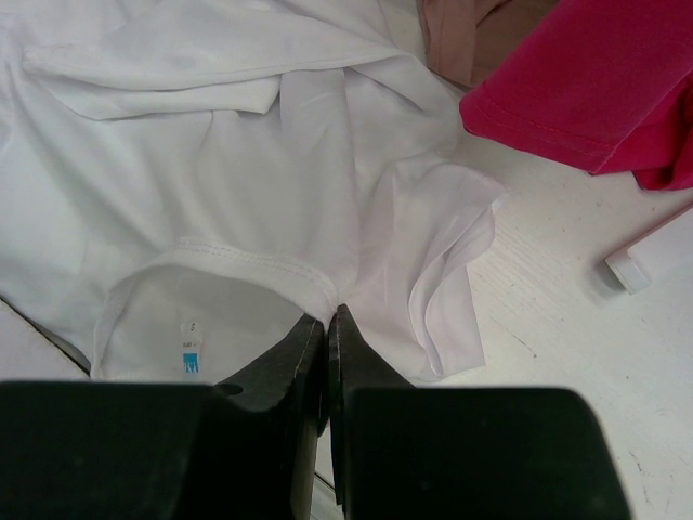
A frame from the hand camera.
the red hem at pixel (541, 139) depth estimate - 193 mm
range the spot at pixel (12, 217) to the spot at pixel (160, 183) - 94 mm
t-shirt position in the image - (249, 163)
